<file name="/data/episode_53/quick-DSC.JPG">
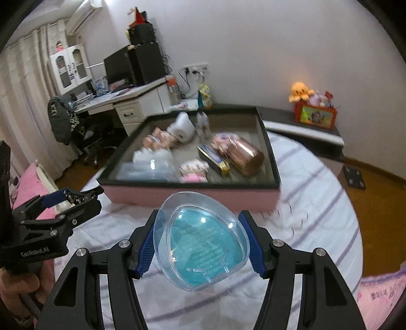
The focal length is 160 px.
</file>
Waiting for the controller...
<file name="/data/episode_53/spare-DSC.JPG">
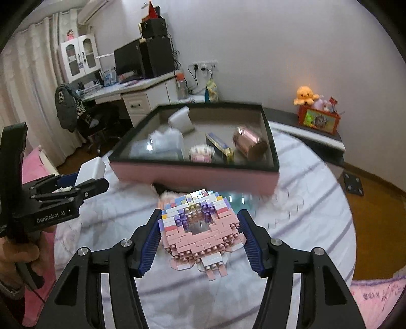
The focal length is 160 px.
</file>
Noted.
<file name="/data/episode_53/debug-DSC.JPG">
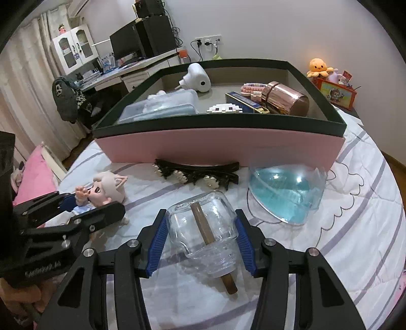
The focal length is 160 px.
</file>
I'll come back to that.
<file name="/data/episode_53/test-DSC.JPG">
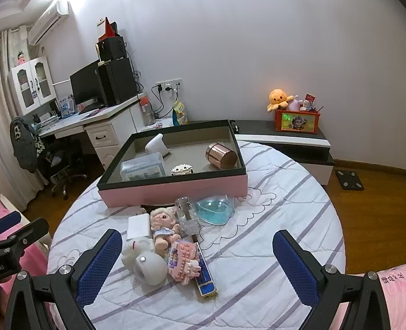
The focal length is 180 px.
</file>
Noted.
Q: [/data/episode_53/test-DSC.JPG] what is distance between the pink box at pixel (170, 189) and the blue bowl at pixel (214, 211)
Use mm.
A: 84
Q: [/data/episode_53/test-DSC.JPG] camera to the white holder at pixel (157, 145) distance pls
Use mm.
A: 435
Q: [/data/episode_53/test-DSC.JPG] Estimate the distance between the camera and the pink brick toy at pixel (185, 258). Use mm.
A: 185
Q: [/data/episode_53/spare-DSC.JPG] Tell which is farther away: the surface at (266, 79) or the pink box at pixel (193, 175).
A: surface at (266, 79)
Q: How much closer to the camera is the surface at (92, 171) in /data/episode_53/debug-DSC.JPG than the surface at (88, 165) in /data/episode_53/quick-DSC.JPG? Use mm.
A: 1558
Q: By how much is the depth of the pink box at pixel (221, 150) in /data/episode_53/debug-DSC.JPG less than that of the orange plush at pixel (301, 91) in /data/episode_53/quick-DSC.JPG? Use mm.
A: 664
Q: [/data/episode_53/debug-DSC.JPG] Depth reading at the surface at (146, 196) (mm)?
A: 152
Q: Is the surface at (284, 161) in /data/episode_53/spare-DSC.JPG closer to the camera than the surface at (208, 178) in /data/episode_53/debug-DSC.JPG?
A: No
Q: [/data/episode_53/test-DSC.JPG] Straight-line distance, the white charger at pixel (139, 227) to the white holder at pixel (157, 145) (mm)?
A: 229
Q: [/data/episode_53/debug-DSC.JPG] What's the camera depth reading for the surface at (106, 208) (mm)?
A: 113
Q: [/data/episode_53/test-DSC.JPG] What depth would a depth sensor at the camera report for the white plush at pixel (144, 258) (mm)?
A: 184
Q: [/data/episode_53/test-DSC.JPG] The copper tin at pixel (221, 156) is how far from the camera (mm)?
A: 350
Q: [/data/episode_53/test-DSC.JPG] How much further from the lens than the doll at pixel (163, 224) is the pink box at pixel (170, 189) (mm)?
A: 54
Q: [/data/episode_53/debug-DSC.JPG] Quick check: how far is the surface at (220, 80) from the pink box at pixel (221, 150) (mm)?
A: 226
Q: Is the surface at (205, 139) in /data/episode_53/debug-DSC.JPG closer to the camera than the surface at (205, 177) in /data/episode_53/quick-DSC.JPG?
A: Yes
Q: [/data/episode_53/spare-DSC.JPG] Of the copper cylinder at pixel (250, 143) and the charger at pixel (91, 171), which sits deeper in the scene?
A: copper cylinder
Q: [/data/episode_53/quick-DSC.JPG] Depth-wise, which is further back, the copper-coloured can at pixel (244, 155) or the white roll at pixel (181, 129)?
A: white roll
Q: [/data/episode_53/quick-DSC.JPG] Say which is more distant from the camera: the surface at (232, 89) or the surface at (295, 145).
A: surface at (232, 89)
